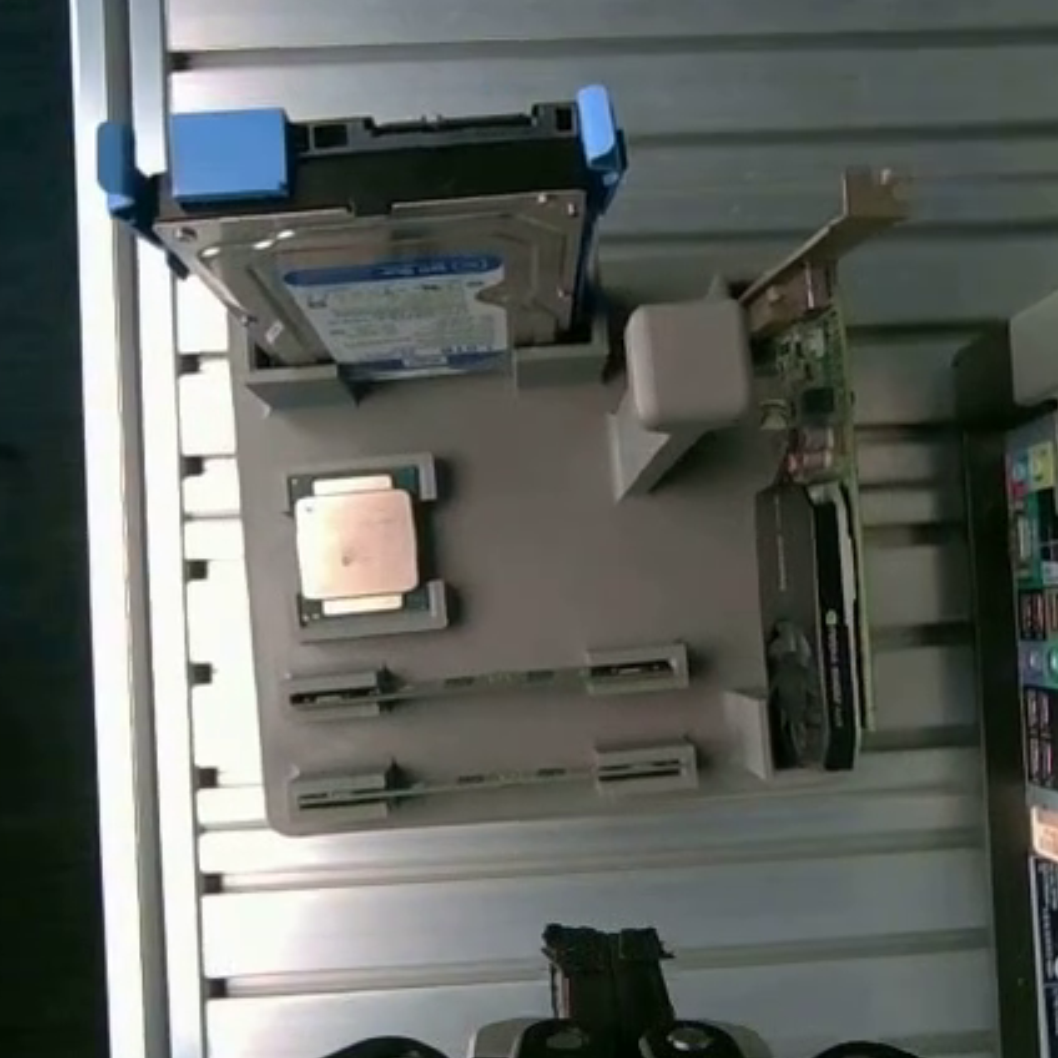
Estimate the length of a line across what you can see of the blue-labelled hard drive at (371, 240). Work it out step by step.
True span ≈ 10.3 cm
Edge pixels: (171, 253), (592, 227)
Span in pixels = √((592 − 171)² + (253 − 227)²) = 422 px
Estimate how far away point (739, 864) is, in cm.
37.6
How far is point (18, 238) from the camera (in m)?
1.224
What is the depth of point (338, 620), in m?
0.356
